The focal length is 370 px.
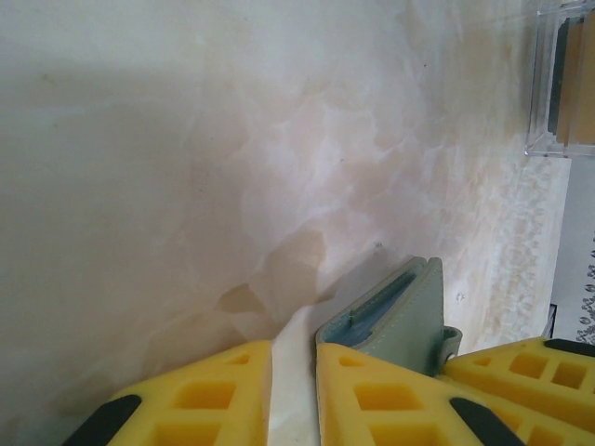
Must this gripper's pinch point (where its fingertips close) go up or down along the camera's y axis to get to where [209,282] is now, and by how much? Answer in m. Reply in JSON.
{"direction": "up", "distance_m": 0.021}

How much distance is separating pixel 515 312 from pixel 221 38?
39.3cm

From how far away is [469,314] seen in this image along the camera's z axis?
24.2cm

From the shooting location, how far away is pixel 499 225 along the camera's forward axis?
0.873 ft

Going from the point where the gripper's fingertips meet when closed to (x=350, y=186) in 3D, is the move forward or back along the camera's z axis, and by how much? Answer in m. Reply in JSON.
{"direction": "forward", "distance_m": 0.025}

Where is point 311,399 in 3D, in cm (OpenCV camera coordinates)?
(0.7, 5.7, 11.9)

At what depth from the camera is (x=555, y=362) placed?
12.4 cm

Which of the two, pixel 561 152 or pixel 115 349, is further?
pixel 561 152

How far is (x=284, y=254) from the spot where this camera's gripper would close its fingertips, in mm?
27

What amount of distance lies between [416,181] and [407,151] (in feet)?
0.050

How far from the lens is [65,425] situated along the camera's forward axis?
64 millimetres

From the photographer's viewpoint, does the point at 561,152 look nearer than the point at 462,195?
No

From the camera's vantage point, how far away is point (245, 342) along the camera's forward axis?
0.094 m

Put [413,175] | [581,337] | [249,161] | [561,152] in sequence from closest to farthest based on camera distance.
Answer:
[249,161]
[413,175]
[561,152]
[581,337]

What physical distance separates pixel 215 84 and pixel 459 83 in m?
0.141

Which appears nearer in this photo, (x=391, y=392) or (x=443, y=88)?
(x=391, y=392)

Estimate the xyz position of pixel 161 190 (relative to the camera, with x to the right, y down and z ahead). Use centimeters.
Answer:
(-2.5, -0.7, 7.1)

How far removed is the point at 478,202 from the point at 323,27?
16.5 centimetres

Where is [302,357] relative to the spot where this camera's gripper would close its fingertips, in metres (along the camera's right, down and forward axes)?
(0.003, 0.006, 0.019)

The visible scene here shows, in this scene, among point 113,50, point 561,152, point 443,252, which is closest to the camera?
point 113,50

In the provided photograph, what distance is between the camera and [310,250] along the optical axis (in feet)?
0.354

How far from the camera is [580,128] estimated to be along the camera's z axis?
26.8 centimetres

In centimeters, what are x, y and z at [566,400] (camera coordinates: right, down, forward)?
(8.5, 5.4, 11.2)

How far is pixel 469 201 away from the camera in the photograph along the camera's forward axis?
206 millimetres

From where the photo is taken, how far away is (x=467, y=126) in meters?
0.188

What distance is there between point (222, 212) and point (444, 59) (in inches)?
5.14

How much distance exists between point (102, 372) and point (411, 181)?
0.126 metres
